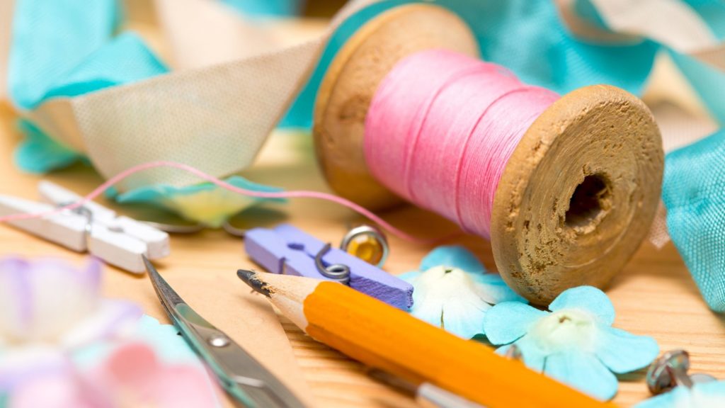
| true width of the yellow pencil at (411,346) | 0.7 centimetres. |
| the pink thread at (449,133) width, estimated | 2.2 centimetres. |
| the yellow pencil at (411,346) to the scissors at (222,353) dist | 2.3 centimetres. |
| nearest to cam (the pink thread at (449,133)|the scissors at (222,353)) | The scissors. |
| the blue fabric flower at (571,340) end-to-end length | 2.2 centimetres. |
